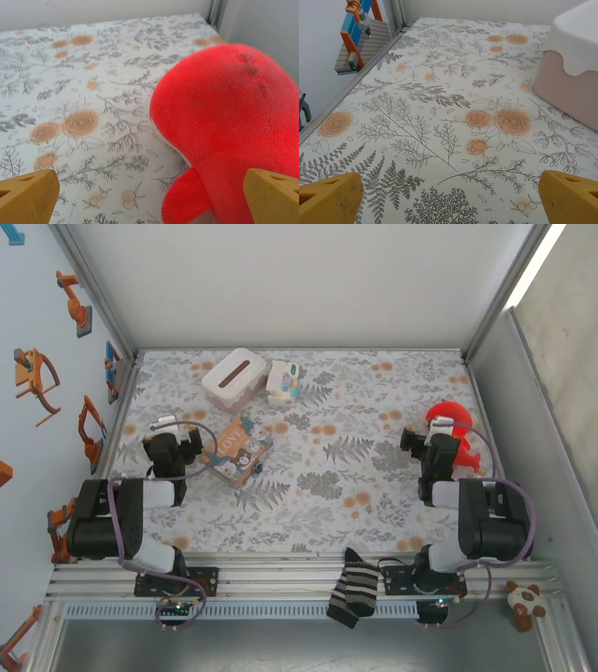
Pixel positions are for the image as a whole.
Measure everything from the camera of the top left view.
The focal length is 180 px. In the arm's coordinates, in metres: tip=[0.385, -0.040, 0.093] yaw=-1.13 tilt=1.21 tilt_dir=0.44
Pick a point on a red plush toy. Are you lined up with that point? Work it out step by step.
Red plush toy: at (224, 126)
Where the gripper would land if lowered straight down: (152, 218)
Offset right in the picture ≈ 0.051 m
Offset up in the picture ≈ 0.041 m
Picture right, in the arm's axes = (cos(yaw), sin(yaw)) = (cos(-1.13), sin(-1.13)) = (0.427, -0.904)
Picture up, in the arm's axes = (-sin(yaw), cos(yaw)) = (0.904, 0.427)
Move = offset right · picture right + offset up · picture up = 0.051 · (0.427, -0.904) + 0.041 · (0.904, 0.427) = (0.059, -0.029) m
Target = tip + move = (0.385, -0.040) + (0.059, -0.029) = (0.444, -0.069) m
Length of the move = √(0.059² + (-0.029)²) = 0.066 m
Lined up (within 0.02 m)? 0.066 ≥ 0.02, so no
